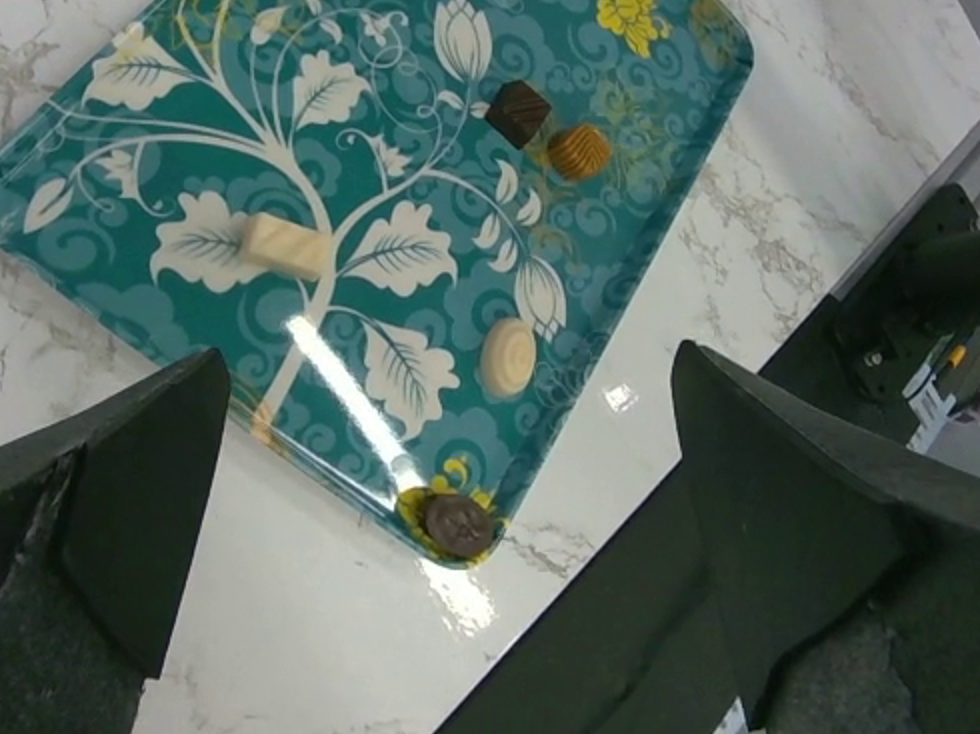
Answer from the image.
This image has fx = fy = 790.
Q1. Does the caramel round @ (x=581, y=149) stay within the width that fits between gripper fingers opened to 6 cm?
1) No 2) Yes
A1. 2

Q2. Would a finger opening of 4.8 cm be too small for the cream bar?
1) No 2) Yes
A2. 1

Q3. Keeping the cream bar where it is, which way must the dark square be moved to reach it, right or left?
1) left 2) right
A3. 1

